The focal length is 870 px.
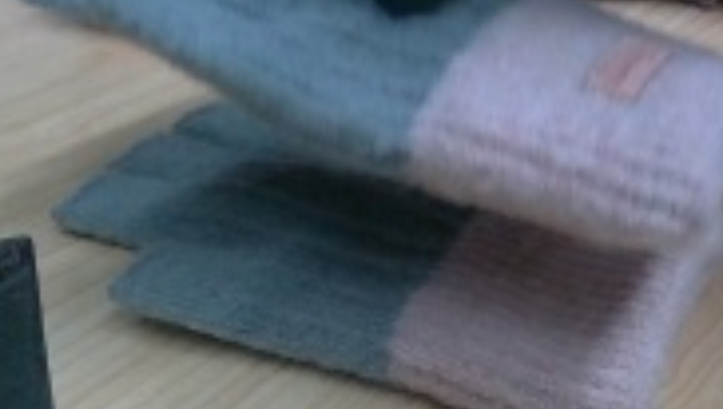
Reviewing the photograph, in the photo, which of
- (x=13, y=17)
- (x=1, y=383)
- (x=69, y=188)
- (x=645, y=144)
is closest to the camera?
(x=1, y=383)

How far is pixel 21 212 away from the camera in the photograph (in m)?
0.236

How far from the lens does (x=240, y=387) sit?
181 mm

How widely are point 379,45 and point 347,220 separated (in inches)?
2.34

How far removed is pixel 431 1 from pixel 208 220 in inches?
3.24

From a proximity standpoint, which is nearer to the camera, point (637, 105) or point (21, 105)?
point (637, 105)

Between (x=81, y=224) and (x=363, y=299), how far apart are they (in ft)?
0.266

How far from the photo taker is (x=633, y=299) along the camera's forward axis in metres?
0.186

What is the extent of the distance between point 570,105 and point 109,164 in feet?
0.452

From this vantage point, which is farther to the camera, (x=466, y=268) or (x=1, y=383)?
(x=466, y=268)

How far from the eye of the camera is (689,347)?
194 mm

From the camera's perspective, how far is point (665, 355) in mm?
179

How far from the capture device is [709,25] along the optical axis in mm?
367

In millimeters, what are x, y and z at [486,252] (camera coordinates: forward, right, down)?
(205, 30, 12)

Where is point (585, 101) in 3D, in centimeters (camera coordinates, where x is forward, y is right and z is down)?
(16.2, 4.2, -1.9)

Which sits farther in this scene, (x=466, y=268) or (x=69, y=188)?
(x=69, y=188)

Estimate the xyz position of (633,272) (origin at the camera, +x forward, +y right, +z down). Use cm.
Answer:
(19.3, 6.2, 1.5)

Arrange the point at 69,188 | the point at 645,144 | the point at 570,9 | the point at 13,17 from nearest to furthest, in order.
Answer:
1. the point at 645,144
2. the point at 570,9
3. the point at 69,188
4. the point at 13,17

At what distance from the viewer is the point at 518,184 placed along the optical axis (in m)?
0.157

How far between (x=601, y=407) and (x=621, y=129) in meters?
0.053

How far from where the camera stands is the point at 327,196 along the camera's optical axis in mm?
229

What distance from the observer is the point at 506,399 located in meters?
0.170

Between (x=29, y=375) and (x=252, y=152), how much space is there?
0.162 metres
